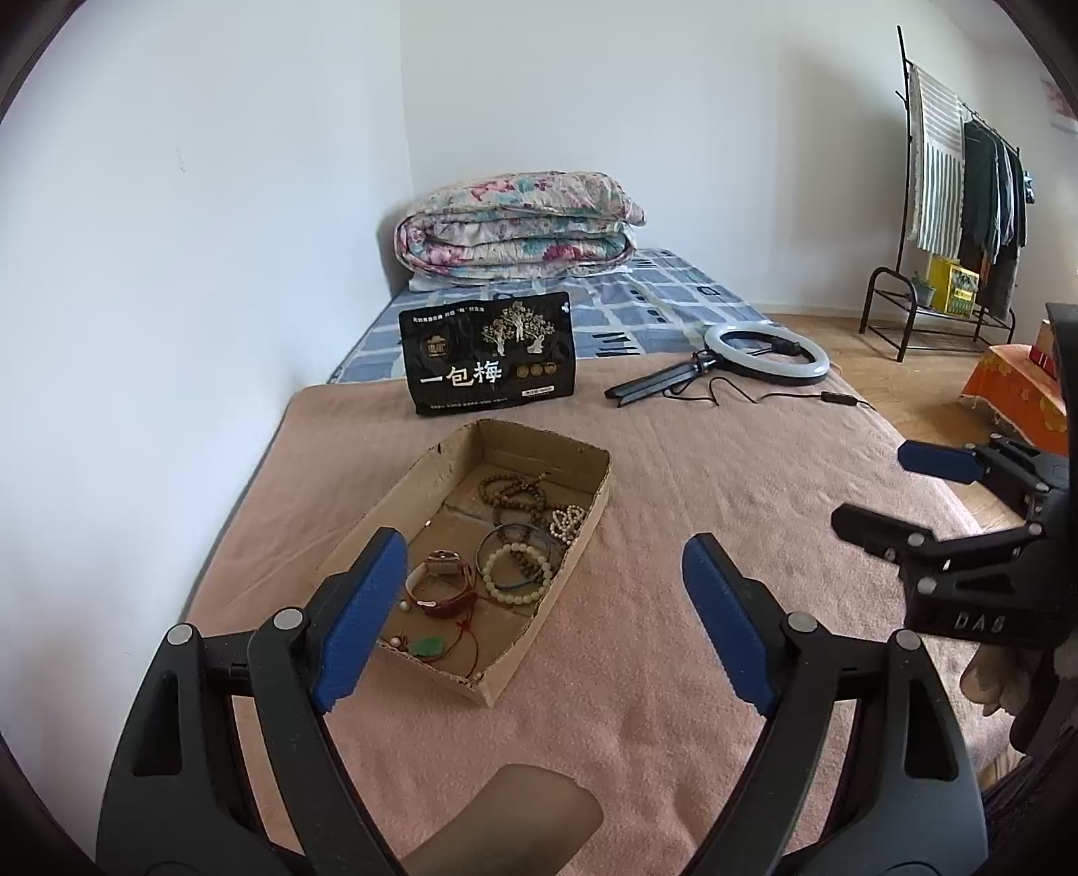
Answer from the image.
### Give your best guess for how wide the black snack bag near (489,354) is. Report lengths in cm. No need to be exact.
15 cm

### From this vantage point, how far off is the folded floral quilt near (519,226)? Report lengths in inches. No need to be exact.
44 in

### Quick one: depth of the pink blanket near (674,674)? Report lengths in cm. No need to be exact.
27 cm

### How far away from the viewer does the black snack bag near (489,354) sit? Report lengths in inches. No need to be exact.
22 in

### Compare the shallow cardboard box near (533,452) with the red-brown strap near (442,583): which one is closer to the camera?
the red-brown strap

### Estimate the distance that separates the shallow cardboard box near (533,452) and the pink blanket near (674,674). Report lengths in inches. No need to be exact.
11 in

